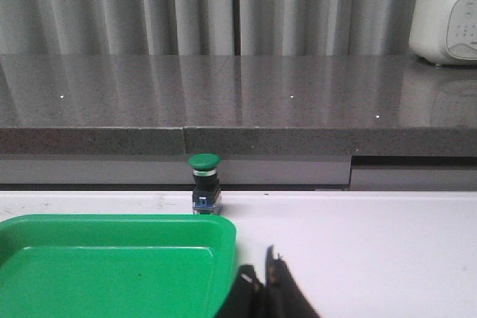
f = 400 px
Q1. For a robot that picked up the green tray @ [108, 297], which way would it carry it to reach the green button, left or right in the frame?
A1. right

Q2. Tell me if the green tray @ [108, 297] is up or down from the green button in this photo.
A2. down

